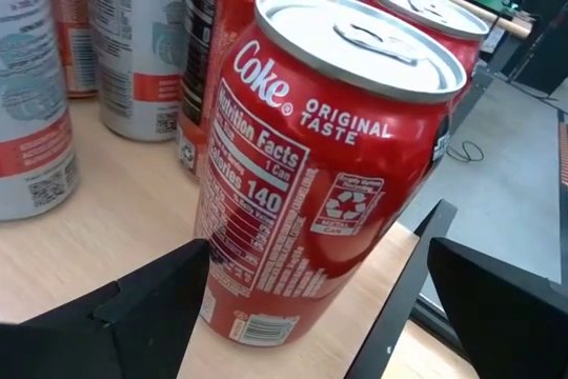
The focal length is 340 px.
### Making a collage where they overlap and the real depth order is kept, which of the Coke can at [341, 82] or the red can at [439, 17] goes in front?
The Coke can.

### Which way should the red can at [439, 17] be pushed to move it toward the middle of the photo, right or left?
Left.

### If the arm reached for the image centre instead of the red can at [439, 17], which way would it need to shift to reach the red can at [439, 17], right or left?
Right.

### If the red can at [439, 17] were perfectly sharp in this shot, would any blur on the Coke can at [341, 82] come from it being in front of the focus or behind the focus?
In front of the focus.

